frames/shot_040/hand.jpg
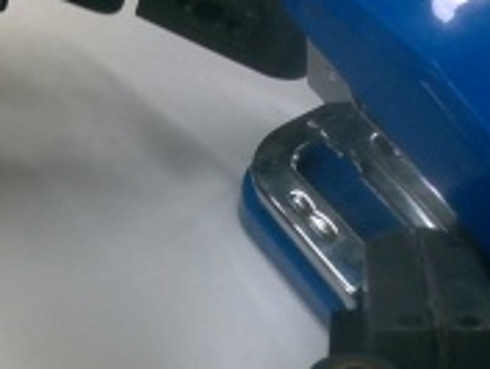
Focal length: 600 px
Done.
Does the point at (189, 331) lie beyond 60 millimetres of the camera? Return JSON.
{"result": true}
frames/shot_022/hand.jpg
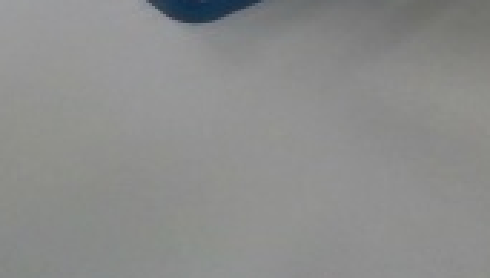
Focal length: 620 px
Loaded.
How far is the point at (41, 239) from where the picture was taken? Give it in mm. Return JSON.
{"result_mm": 171}
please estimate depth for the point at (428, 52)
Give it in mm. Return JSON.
{"result_mm": 253}
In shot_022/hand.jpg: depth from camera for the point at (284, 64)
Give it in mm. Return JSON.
{"result_mm": 240}
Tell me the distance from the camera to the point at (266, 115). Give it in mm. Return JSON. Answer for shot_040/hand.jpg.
{"result_mm": 166}
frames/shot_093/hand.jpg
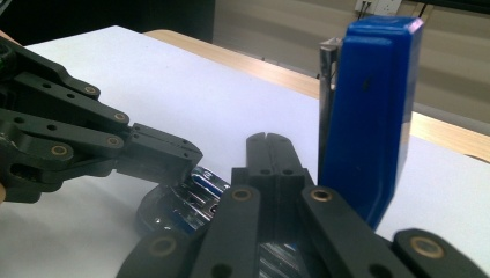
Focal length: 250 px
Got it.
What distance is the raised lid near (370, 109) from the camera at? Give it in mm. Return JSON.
{"result_mm": 61}
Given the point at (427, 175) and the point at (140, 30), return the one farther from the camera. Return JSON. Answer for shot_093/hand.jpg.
{"result": "point at (140, 30)"}
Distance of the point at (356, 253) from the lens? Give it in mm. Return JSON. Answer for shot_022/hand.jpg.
{"result_mm": 179}
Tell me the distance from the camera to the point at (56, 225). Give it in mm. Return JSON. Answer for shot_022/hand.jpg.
{"result_mm": 175}
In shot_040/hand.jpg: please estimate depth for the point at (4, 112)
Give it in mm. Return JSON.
{"result_mm": 182}
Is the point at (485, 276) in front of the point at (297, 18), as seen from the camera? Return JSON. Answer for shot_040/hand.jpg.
{"result": true}
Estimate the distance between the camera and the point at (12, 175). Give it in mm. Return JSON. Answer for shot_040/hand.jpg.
{"result_mm": 164}
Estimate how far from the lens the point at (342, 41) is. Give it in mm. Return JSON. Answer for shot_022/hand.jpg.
{"result_mm": 254}
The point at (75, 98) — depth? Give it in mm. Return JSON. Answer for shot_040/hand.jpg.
{"result_mm": 182}
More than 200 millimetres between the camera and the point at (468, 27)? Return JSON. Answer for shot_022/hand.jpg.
{"result": true}
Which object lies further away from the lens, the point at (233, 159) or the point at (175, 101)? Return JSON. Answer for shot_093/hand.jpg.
{"result": "point at (175, 101)"}
